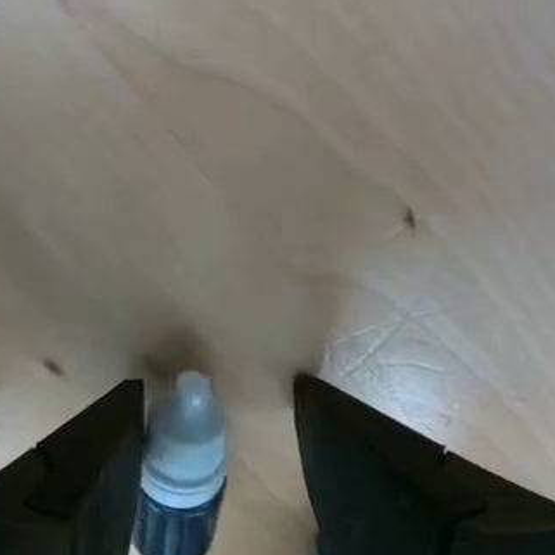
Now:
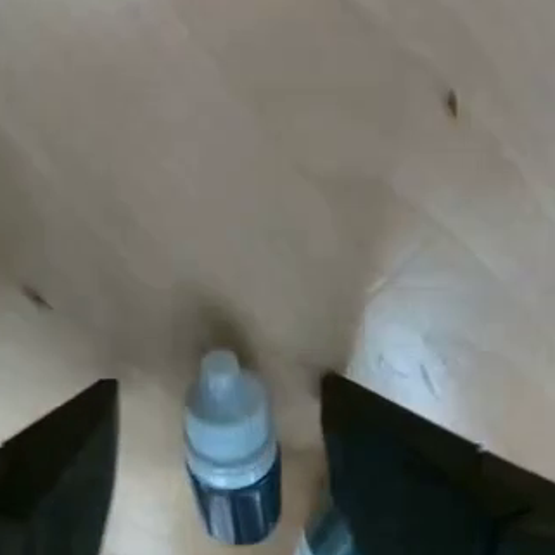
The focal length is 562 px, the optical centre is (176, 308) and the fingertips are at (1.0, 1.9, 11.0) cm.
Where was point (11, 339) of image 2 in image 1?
[28, 404]
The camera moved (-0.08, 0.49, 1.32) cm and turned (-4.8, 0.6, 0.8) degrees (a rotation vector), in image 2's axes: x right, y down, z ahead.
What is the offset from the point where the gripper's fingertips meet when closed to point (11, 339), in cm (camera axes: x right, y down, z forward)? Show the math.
Same point in image 1: (28, 404)
Lens distortion: small
With the camera's turn undone = (28, 404) rotated by (4.8, -0.6, -0.8) degrees = (24, 358)
Disparity in y = 358 - 339 = 19 px
Pixels from centre = 358 - 308 = 50 px
Depth = (focal length × move down - pixels from centre × move ahead) / disparity = (562 × 0.49 - 50 × 1.32) / 19 = (275.38 - 66) / 19 = 209.38 / 19 = 11.0 cm
Right of the camera = (x - centre x) × depth / focal length = (11 - 176) × 11.0 / 562 = -3.2 cm
Down from the camera = (y - centre y) × depth / focal length = (339 - 308) × 11.0 / 562 = 0.6 cm
From the fingertips = (right, down, depth) - fingertips = (-3.2, 0.6, 11.0) - (1.0, 1.9, 11.0) = (-4.2, -1.3, 0.0) cm
If I closed now, would that point be between the fingertips? maybe
